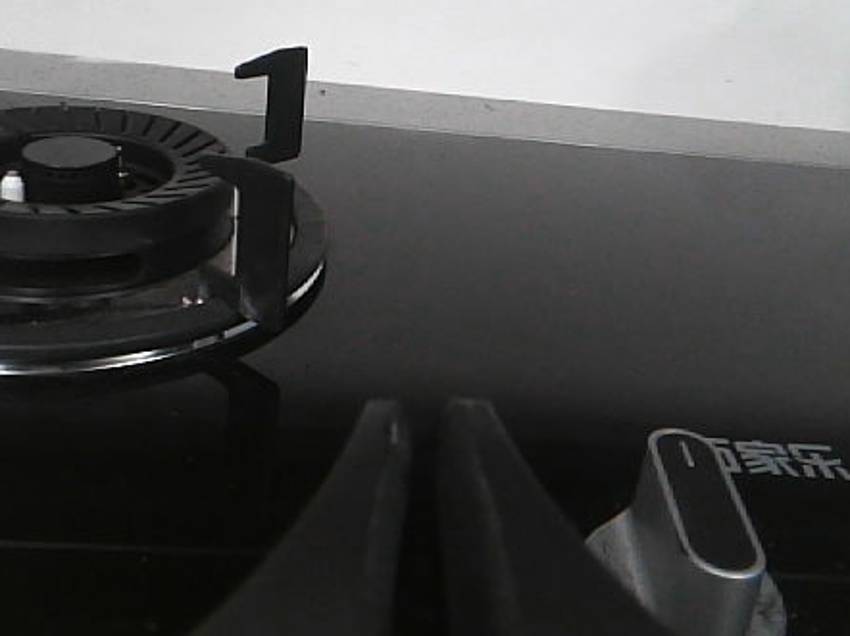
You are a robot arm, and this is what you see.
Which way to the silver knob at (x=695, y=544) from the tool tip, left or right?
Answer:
Right.
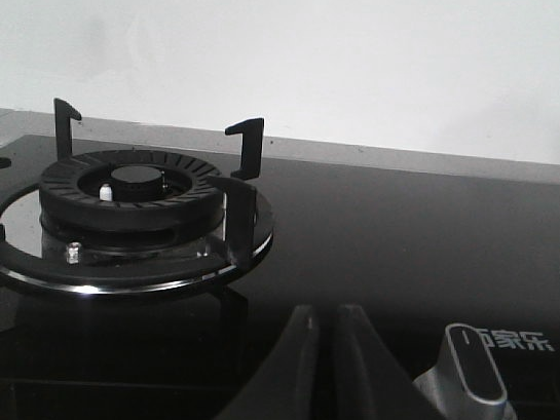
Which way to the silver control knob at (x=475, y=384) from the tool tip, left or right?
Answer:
Right.
